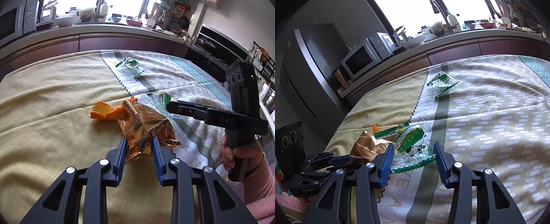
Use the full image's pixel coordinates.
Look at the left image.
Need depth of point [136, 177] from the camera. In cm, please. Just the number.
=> 12.3
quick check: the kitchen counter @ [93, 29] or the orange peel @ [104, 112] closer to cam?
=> orange peel
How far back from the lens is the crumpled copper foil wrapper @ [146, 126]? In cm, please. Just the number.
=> 12.0
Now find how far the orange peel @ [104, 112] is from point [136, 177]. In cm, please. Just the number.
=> 10.0
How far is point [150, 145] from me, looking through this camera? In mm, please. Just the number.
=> 116
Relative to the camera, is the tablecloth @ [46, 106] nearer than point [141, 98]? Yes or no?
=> Yes.
